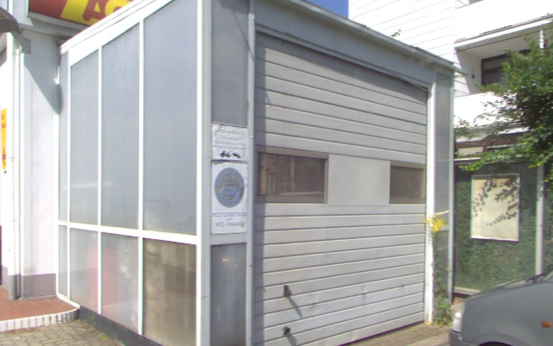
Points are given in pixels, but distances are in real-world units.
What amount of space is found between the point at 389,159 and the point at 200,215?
9.19 ft

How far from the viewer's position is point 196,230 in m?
3.53

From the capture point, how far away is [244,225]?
12.7 feet

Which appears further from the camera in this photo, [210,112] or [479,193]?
[479,193]

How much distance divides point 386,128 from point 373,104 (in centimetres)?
37

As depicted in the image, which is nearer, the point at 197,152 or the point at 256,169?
the point at 197,152

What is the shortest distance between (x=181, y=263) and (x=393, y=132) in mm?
3068

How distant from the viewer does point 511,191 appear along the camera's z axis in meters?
6.18

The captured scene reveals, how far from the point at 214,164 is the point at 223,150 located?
5.4 inches

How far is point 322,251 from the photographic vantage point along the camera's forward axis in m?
4.64

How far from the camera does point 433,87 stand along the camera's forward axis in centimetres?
616

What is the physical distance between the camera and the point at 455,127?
254 inches

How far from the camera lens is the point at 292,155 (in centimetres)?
439

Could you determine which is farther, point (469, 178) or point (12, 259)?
point (469, 178)

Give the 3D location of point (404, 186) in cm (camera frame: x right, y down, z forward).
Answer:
(197, 21, 704)

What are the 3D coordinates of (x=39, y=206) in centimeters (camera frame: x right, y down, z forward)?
(-330, 45, 610)

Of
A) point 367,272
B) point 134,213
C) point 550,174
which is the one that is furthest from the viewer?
point 550,174

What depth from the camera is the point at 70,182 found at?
588 cm

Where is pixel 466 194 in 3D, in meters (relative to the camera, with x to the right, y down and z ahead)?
(2.76, 0.30, 6.69)

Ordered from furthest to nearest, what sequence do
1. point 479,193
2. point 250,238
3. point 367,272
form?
1. point 479,193
2. point 367,272
3. point 250,238

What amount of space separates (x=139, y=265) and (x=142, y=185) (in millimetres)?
757

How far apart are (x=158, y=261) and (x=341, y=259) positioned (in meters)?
1.93

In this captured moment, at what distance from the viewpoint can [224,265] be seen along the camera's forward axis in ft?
12.2
